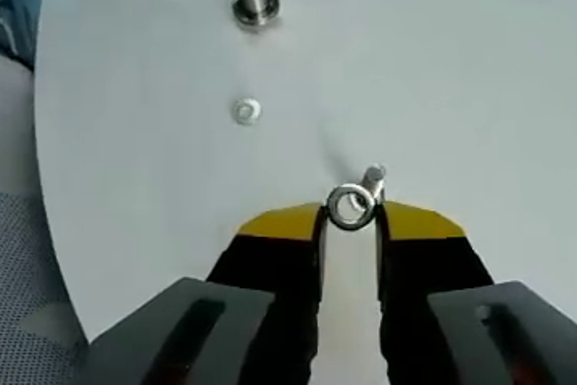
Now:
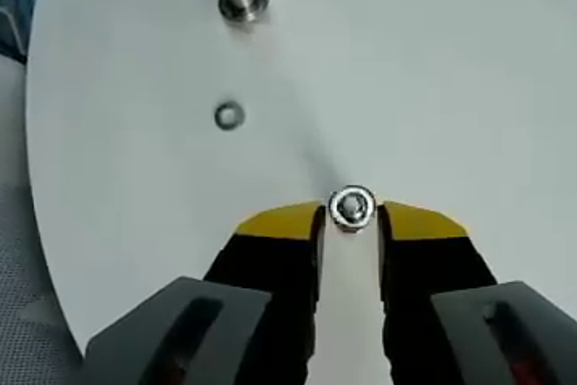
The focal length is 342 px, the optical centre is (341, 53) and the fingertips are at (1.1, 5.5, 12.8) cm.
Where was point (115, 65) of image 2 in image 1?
[129, 67]
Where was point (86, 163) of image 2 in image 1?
[98, 163]
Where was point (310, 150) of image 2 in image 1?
[323, 145]
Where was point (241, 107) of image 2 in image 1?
[257, 106]
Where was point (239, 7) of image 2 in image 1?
[252, 12]
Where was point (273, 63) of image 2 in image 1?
[286, 65]
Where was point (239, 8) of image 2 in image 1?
[252, 13]
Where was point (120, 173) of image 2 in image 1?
[133, 172]
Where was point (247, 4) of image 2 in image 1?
[260, 9]
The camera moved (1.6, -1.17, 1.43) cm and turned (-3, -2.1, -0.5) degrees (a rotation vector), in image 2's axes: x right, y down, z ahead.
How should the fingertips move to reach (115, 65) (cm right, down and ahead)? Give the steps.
Match in image 1: (129, 67)
Lens distortion: too large to triangulate
Depth ≈ 22.7 cm
Right of the camera ≈ -17.8 cm
Down from the camera ≈ 0.9 cm
Offset = (right, down, depth) - fingertips = (-17.8, 0.9, 22.7) - (1.1, 5.5, 12.8) = (-18.9, -4.6, 9.9) cm
Would the fingertips close on that exact spot? no
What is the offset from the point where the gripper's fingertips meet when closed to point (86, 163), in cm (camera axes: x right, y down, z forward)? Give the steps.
Match in image 1: (98, 163)
Lens distortion: too large to triangulate
Depth ≈ 18.3 cm
Right of the camera ≈ -18.1 cm
Down from the camera ≈ 7.8 cm
Offset = (right, down, depth) - fingertips = (-18.1, 7.8, 18.3) - (1.1, 5.5, 12.8) = (-19.2, 2.3, 5.5) cm
Would the fingertips close on that exact spot? no
